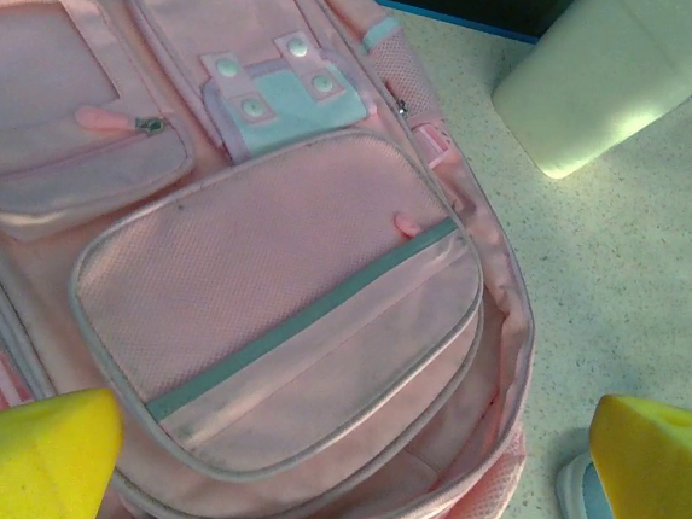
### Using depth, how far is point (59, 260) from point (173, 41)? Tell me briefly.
Somewhere around 16.0 centimetres.

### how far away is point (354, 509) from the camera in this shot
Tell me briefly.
Close to 23.0 centimetres.

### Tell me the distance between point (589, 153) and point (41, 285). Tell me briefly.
approx 45.2 centimetres

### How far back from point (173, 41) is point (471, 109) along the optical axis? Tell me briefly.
Roughly 17.7 centimetres.

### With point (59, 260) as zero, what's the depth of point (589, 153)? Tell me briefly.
Just about 21.5 centimetres.

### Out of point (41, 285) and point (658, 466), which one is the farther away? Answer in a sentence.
Point (41, 285) lies farther out.

